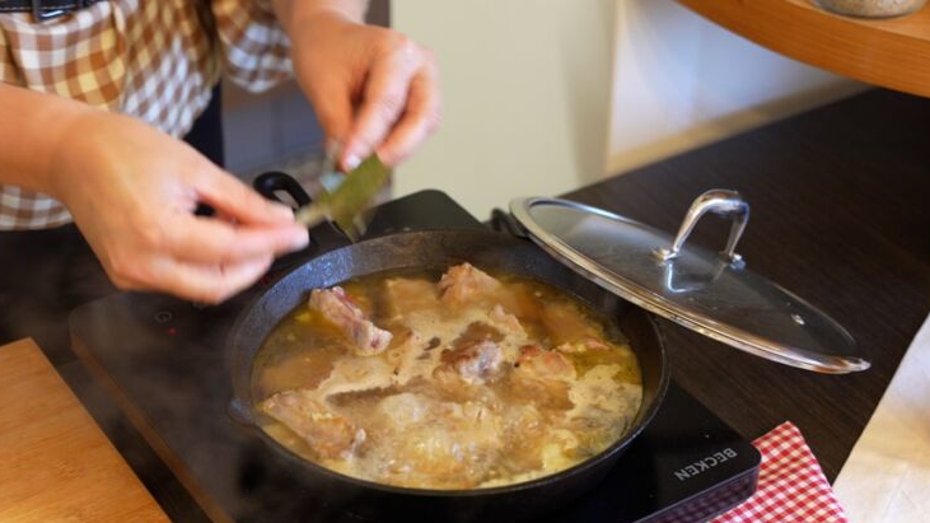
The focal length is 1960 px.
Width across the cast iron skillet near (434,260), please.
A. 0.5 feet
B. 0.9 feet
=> B
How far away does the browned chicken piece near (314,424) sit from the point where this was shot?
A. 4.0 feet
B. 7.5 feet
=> A
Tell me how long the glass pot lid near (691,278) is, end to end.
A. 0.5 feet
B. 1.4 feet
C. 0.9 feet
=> C
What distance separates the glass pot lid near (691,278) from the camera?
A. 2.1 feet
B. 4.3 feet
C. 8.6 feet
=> B
